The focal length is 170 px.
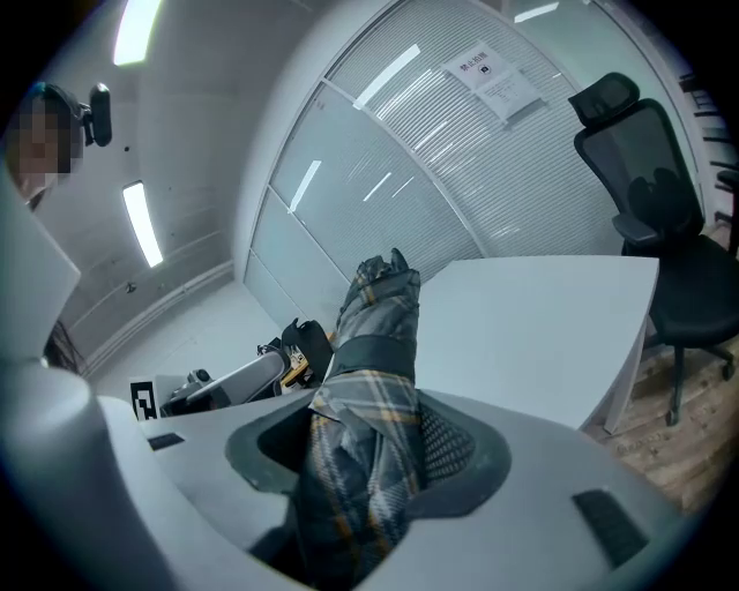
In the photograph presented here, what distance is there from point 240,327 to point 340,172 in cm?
270.4

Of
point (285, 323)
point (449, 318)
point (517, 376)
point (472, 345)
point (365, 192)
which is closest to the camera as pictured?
point (517, 376)

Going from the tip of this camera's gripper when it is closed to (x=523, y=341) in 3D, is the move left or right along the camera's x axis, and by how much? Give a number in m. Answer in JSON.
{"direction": "right", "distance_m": 0.309}

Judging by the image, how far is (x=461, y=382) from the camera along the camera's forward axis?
1.010 ft

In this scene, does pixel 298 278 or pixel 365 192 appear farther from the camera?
pixel 298 278

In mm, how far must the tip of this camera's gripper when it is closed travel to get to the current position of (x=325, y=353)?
1149

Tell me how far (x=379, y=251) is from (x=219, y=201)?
2.399 meters

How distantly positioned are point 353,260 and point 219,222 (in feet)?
7.629

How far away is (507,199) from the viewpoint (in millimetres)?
743

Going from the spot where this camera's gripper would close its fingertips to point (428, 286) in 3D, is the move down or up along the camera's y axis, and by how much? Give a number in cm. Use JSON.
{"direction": "up", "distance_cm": 11.3}

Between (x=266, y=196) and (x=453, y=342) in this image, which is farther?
(x=266, y=196)

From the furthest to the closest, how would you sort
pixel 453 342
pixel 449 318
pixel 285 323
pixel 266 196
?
pixel 285 323
pixel 266 196
pixel 449 318
pixel 453 342

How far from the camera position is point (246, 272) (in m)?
2.411

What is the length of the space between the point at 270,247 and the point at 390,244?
1460mm

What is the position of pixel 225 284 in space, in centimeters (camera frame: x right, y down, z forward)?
(-248.4, -22.7, 247.7)

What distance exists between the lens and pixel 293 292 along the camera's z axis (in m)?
2.066

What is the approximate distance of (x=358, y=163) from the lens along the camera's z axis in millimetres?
1003

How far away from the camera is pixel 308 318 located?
2199mm

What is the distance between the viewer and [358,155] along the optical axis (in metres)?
0.974

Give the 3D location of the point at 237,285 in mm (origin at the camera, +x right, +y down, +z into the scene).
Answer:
(-2322, -211, 2597)

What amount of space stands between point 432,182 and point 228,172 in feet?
7.565

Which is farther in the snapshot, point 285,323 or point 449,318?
point 285,323

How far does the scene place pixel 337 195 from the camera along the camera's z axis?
1196 millimetres

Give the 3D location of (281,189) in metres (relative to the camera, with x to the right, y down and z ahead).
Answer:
(-0.841, -1.011, 1.376)

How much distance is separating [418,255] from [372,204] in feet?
1.575

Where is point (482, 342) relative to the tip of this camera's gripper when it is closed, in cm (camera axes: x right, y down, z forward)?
(26.6, 5.1, 25.5)

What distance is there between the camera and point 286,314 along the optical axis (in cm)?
243.8
